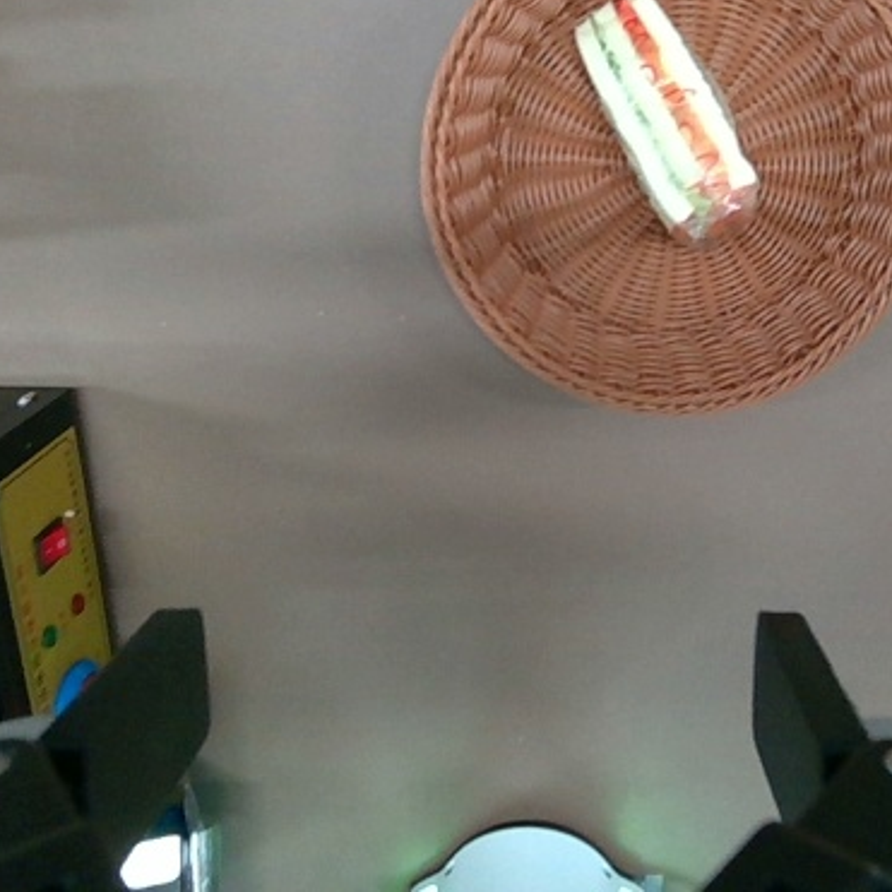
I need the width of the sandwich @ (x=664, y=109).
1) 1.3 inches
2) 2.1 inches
2
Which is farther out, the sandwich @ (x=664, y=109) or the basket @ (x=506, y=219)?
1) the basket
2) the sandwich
1
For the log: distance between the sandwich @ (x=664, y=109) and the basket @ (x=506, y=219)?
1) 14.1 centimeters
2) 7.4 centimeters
1
